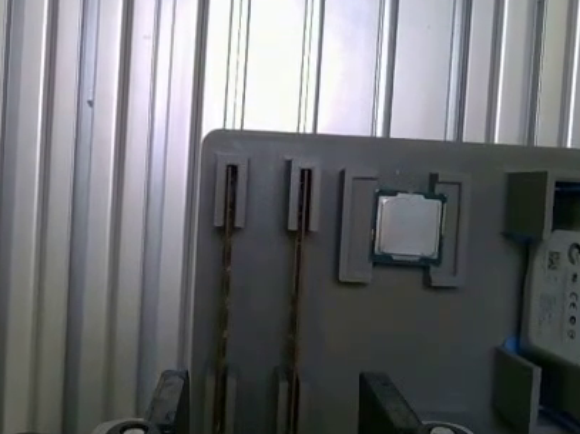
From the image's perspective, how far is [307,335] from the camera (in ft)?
0.979

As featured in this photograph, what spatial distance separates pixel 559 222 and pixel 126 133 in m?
0.219

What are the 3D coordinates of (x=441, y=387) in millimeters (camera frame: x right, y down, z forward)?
(79, 90, 306)

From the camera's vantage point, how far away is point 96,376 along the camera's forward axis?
0.295 m

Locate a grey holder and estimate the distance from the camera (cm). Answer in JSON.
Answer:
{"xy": [462, 335], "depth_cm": 30.6}

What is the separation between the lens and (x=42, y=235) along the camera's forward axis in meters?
0.290

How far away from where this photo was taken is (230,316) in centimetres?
29.4

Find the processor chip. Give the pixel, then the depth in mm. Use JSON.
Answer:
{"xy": [405, 226], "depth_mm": 289}

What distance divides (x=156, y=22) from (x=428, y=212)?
173mm

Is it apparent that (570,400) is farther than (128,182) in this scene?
No

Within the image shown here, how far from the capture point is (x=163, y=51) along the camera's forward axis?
11.53 inches

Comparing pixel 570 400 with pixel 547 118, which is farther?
pixel 547 118

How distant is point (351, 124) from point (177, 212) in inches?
4.07

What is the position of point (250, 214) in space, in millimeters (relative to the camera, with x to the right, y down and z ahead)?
(-21, -1, 291)

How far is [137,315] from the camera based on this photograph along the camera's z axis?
0.971ft

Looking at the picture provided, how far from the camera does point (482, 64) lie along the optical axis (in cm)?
30.9

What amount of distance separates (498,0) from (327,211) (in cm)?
14.6

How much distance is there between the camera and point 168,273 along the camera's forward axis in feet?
0.974

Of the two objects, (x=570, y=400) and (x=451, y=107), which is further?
(x=451, y=107)
